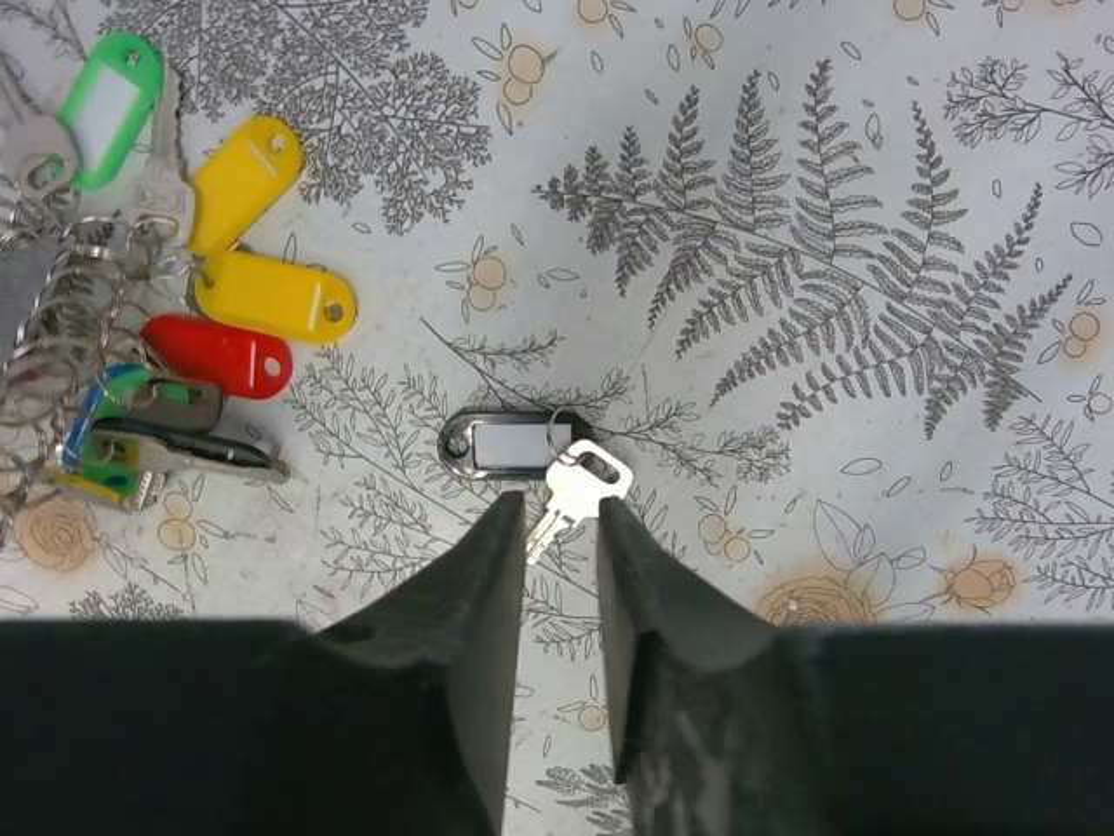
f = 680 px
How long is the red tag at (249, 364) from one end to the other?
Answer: Somewhere around 4.6 centimeters.
